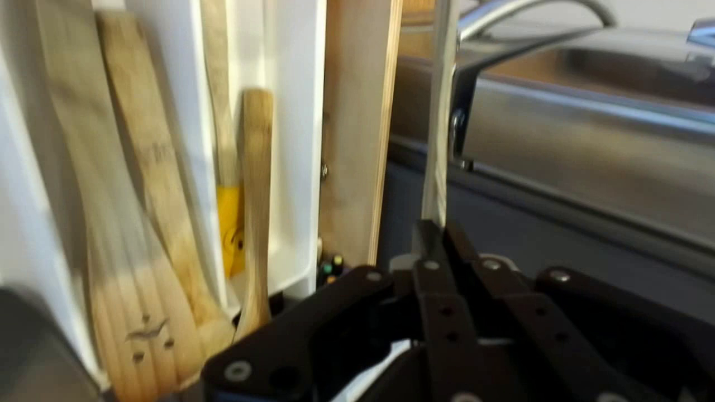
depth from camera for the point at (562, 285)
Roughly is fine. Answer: ~0.11 m
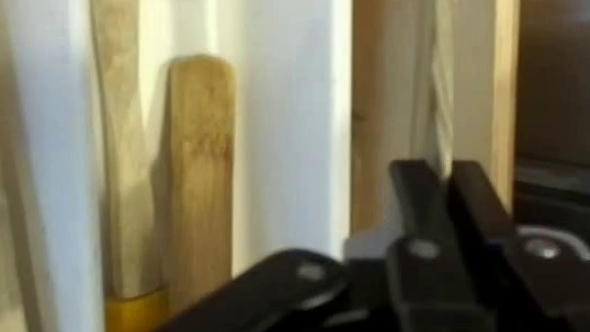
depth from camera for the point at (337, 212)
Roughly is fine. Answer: ~0.28 m
